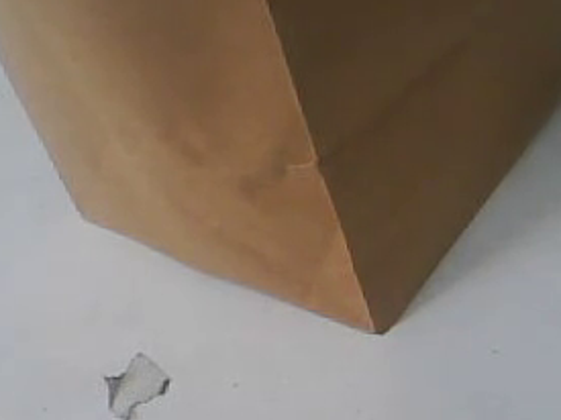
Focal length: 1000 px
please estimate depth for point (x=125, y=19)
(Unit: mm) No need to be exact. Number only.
265
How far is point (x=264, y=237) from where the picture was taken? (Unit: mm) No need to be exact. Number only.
301
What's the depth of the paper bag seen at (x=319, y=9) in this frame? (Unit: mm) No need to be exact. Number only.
247
